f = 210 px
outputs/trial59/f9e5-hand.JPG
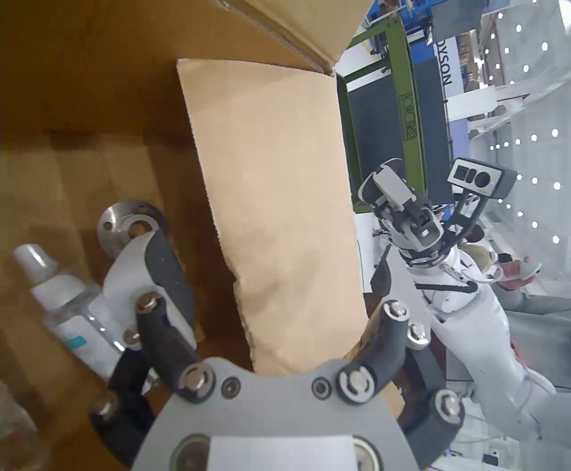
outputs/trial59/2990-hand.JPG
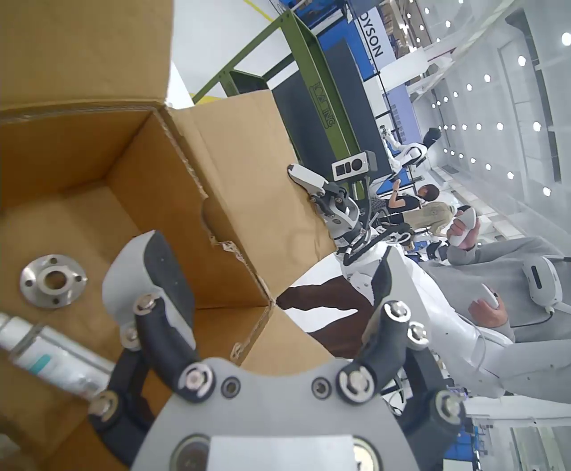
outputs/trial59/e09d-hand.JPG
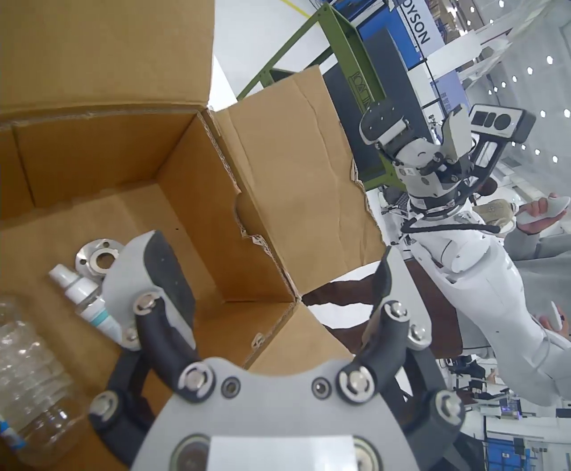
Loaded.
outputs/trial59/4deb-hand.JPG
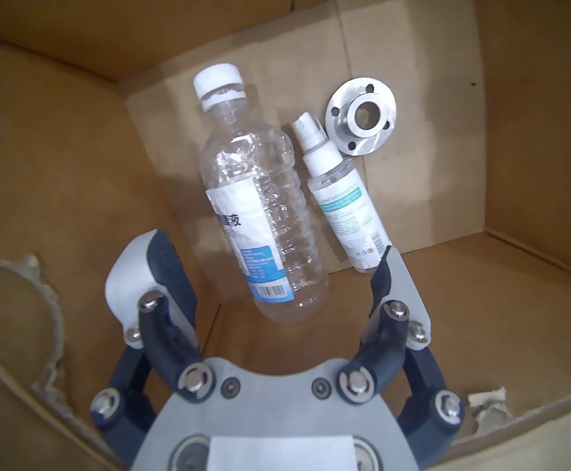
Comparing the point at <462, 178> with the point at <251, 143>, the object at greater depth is the point at <462, 178>.
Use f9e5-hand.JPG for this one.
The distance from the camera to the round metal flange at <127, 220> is 178 millimetres.
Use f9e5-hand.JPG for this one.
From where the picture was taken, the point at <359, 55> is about 2616 millimetres away.
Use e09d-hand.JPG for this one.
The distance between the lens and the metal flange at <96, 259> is 233 millimetres.
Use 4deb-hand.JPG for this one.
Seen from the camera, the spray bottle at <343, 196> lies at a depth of 158 millimetres.
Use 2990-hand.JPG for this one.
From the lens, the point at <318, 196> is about 273 millimetres away.
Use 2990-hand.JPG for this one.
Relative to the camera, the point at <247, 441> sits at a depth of 52 millimetres.
